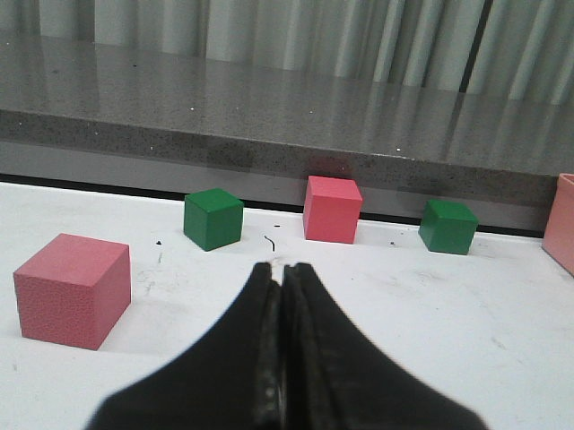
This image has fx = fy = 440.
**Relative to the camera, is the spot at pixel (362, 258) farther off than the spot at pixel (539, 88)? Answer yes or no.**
no

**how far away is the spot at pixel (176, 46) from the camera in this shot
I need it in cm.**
111.5

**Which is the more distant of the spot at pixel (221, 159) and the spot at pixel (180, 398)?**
spot at pixel (221, 159)

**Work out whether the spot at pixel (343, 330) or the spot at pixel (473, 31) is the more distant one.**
spot at pixel (473, 31)

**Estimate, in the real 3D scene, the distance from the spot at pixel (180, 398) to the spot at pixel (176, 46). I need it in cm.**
116.2

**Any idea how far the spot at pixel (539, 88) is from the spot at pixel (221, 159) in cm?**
102.0

